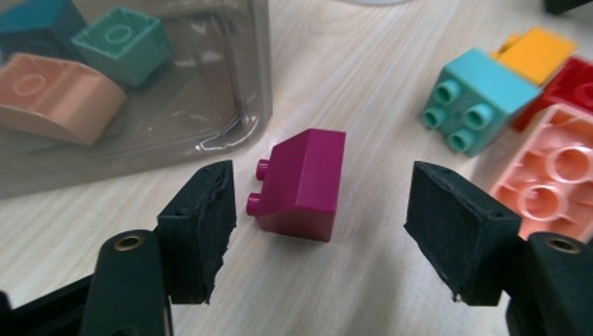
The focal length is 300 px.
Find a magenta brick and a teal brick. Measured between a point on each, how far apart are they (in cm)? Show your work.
Magenta brick: pixel (301, 184), depth ≈ 10.3 cm
Teal brick: pixel (477, 98), depth ≈ 11.9 cm
Offset in the image plane ≈ 7.7 cm
Depth offset = 11.9 − 10.3 = 1.6 cm
Straight-line distance = √(offset in the image plane² + depth offset²) = √(7.7² + 1.6²) = 7.9 cm
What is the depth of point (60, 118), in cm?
13.4
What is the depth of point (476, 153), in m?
0.135
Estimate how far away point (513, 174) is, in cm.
11.3
